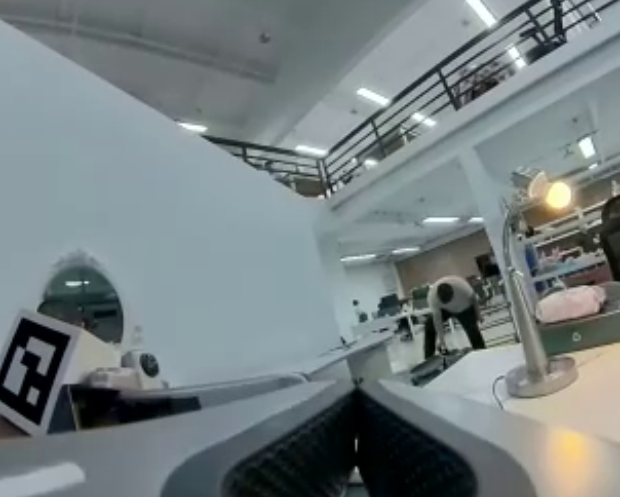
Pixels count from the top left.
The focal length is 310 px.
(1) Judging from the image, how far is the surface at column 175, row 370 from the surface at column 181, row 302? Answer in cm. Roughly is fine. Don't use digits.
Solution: thirty-nine centimetres
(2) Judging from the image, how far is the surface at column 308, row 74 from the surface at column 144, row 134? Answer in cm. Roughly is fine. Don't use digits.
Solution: four hundred eighteen centimetres
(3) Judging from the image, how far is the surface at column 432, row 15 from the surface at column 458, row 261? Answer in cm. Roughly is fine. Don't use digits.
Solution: five hundred seventy-six centimetres
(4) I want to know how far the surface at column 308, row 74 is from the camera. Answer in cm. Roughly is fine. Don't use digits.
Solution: five hundred twenty-four centimetres
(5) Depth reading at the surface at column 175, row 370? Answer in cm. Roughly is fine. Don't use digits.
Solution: one hundred sixty-nine centimetres
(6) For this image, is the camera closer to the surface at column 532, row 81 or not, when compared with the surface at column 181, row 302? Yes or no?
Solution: no
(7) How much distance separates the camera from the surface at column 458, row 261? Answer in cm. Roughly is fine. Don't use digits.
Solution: seven hundred forty-four centimetres
